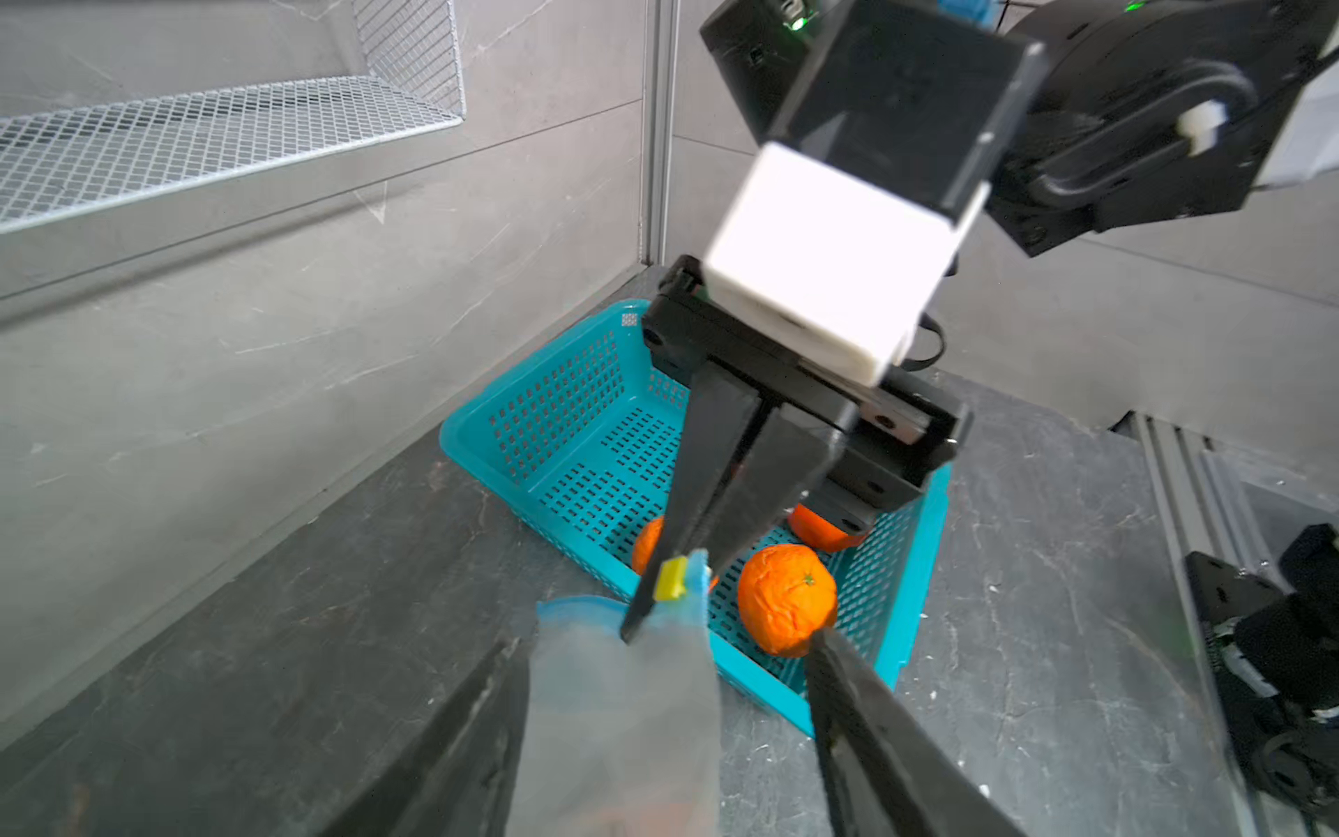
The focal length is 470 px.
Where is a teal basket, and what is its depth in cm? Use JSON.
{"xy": [565, 437], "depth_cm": 48.3}
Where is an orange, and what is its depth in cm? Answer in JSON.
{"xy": [788, 588], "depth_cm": 32.8}
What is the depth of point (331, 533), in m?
0.41
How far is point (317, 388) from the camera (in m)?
0.43
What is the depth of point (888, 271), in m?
0.07
